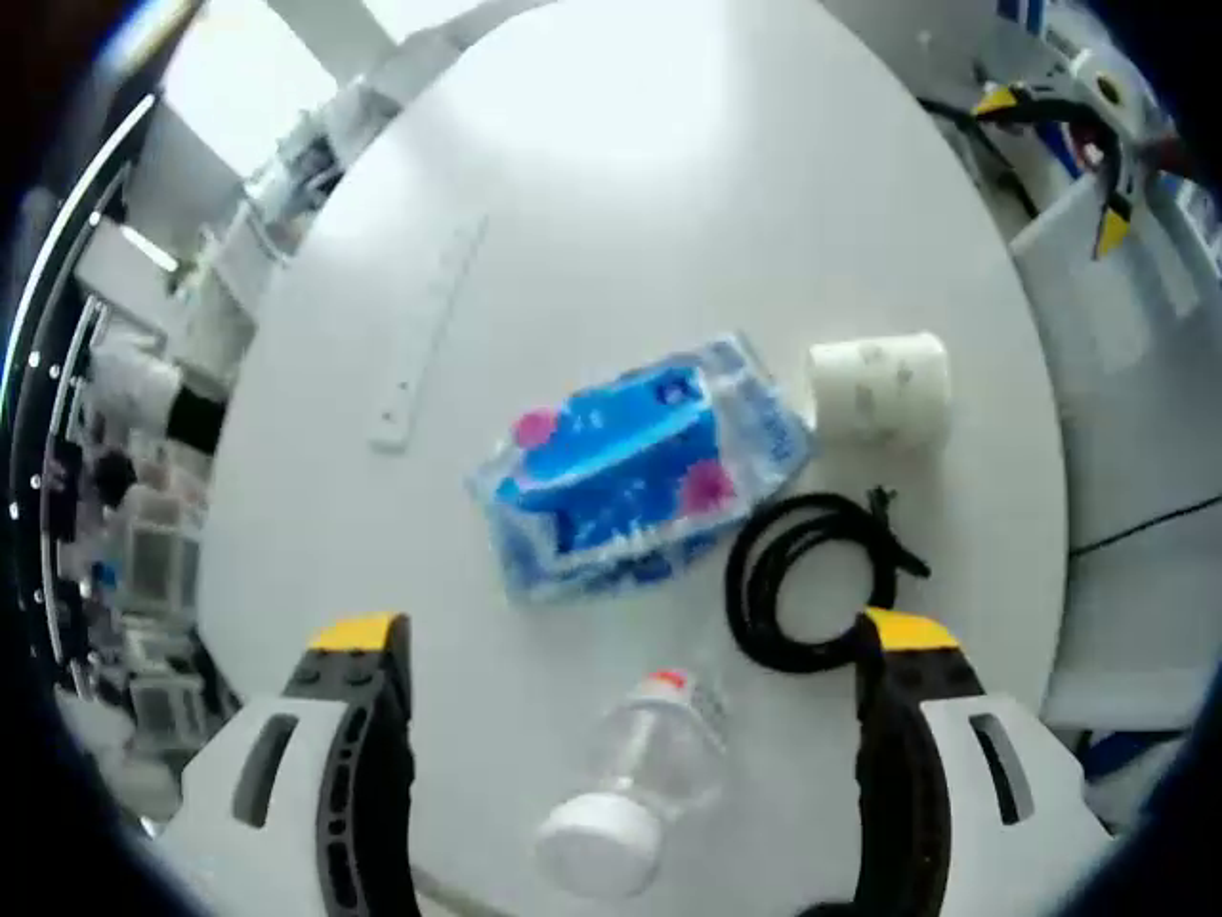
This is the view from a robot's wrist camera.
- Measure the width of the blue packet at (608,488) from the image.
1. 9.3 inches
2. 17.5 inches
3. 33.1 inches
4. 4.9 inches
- 4
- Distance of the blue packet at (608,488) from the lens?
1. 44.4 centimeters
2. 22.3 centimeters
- 2
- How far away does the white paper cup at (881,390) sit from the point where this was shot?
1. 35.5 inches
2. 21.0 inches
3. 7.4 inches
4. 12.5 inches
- 3
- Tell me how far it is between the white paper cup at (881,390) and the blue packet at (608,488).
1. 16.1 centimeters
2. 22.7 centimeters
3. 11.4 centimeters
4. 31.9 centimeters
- 1
